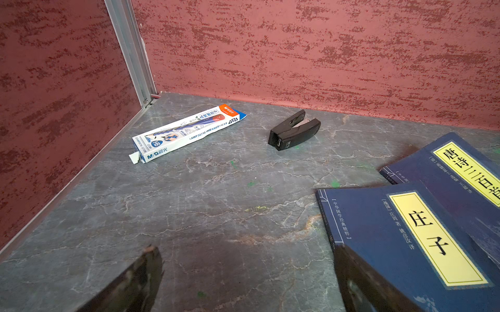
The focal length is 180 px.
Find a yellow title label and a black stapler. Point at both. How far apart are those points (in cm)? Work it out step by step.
Yellow title label: pixel (441, 258), depth ≈ 17.2 cm
Black stapler: pixel (285, 135), depth ≈ 29.2 cm
Difference in the image plane ≈ 17.9 cm
Depth difference = 29.2 - 17.2 = 12.0 cm
Total distance = sqrt(difference in the image plane^2 + depth difference^2) = sqrt(17.9^2 + 12.0^2) = 21.6 cm
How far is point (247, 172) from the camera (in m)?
0.266
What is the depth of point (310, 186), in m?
0.256
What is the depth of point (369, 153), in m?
0.317
